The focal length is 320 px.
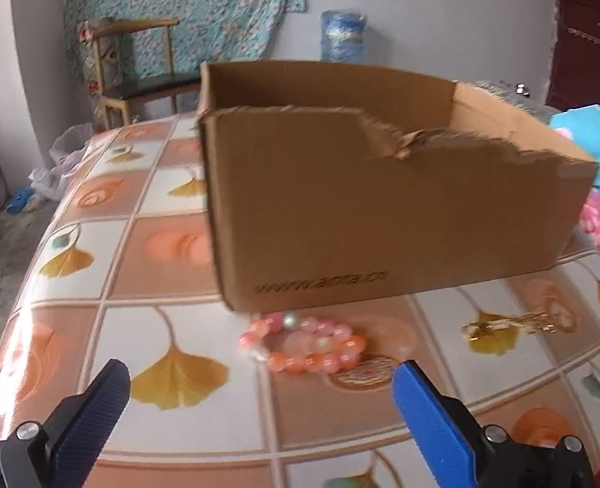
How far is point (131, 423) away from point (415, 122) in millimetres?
389

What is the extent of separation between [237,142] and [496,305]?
0.668 feet

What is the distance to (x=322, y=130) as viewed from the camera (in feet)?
0.393

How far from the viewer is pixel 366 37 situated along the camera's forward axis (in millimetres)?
1731

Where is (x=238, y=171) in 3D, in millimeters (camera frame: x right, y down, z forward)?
(-24, -29, 123)

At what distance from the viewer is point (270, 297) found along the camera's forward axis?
17.5cm

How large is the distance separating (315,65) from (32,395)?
14.11 inches

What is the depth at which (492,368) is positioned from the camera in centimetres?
16.0

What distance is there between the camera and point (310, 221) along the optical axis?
14.7 cm

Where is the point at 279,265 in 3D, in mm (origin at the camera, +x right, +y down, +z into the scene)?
(-10, 11, 161)

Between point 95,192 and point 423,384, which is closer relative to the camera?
point 423,384

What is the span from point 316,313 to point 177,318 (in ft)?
0.265

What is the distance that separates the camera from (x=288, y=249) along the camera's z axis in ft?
0.510

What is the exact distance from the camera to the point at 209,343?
163 mm

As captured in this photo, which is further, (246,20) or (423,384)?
(246,20)

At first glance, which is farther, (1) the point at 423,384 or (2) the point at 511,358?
(2) the point at 511,358

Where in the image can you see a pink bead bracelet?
(304, 348)

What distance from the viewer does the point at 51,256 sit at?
20.3 cm
